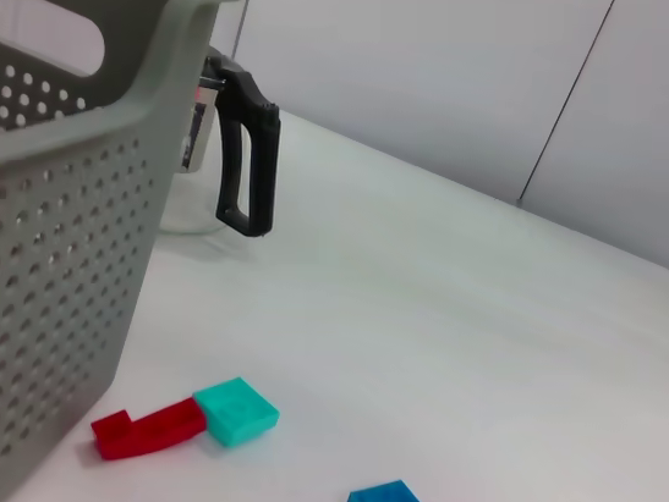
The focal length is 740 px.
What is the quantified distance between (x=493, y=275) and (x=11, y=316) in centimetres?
49.1

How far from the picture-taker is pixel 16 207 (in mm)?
205

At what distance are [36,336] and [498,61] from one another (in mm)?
692

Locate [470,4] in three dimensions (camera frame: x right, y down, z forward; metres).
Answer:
(0.147, -0.268, 0.819)

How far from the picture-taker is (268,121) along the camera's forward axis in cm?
48.1

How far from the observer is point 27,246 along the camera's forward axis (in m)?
0.218

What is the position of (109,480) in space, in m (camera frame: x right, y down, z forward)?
(-0.094, 0.096, 0.311)

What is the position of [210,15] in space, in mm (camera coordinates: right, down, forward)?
(-43, -83, 265)

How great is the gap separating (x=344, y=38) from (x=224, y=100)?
0.412m

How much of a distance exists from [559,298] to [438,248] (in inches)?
4.46

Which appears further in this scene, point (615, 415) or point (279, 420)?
point (615, 415)

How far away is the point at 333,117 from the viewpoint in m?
0.902

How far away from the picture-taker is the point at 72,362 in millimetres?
283

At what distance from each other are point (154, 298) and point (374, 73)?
20.04 inches

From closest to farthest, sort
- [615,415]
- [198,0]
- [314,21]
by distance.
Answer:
[198,0] < [615,415] < [314,21]

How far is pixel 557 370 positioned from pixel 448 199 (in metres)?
0.315

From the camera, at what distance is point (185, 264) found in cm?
49.6

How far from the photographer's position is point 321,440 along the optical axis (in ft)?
1.237

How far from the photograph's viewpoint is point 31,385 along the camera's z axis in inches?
10.16

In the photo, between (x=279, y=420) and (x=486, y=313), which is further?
(x=486, y=313)

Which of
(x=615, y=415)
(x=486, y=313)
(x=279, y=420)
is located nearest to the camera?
(x=279, y=420)

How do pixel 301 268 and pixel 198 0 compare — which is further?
pixel 301 268

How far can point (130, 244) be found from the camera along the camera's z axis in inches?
11.61
